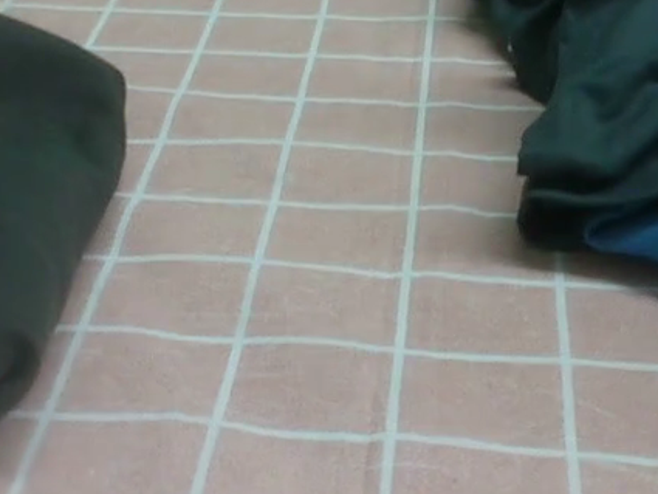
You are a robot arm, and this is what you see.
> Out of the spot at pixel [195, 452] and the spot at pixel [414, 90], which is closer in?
spot at pixel [195, 452]
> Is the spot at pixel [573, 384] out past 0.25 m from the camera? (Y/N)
Y
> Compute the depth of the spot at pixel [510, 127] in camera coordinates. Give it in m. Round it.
0.53
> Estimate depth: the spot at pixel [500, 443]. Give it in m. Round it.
0.38
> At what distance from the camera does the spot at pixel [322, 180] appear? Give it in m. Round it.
0.50
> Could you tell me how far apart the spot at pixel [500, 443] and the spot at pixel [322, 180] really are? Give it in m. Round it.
0.15
